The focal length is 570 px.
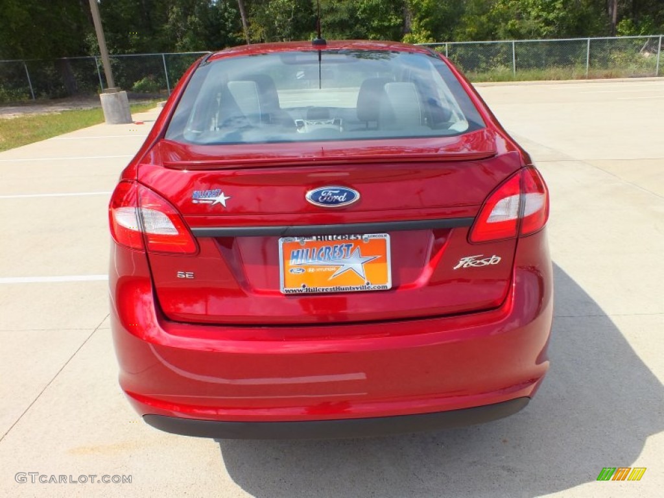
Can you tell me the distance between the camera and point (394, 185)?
1.86 meters

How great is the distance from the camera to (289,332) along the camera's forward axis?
1.88 metres

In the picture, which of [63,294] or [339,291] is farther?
[63,294]

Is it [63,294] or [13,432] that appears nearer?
[13,432]

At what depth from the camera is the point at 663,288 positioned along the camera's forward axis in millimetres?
3910

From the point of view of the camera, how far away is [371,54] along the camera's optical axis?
2.93 metres

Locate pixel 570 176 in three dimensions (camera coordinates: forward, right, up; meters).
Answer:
(7.09, 2.95, 0.89)

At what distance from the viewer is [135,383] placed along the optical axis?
200 centimetres

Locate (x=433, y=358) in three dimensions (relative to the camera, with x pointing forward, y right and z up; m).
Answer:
(1.88, 0.33, -0.36)

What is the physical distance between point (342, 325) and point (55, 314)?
106 inches

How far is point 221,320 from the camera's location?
6.27 feet

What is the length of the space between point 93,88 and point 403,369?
31479mm

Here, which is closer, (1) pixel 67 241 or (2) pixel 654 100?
(1) pixel 67 241

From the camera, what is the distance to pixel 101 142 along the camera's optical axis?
11.7 m

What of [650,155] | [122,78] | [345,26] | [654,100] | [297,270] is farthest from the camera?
[345,26]

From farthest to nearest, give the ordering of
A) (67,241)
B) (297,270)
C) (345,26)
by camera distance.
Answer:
(345,26), (67,241), (297,270)

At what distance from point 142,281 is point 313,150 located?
2.43 ft

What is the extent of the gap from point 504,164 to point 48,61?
31805 mm

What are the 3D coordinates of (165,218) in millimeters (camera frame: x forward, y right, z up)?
(1902, -551, 100)

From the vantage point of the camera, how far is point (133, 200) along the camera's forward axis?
1.96 metres

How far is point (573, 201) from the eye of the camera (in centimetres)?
600

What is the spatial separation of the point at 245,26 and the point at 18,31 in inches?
499

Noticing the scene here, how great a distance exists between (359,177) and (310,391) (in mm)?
715
